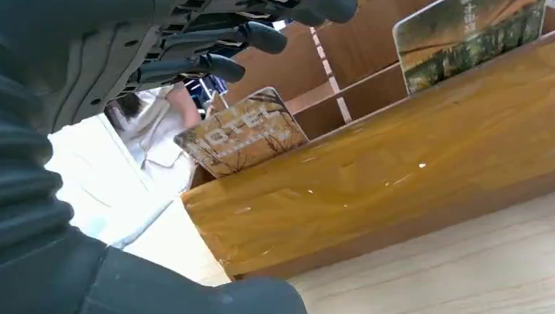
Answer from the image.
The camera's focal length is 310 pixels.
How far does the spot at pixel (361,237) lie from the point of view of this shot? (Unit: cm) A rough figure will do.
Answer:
Roughly 16cm.
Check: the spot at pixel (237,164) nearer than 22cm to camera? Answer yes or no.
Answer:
Yes
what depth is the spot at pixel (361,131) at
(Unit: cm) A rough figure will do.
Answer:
Maybe 14cm.
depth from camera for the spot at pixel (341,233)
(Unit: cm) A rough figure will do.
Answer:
Close to 16cm.
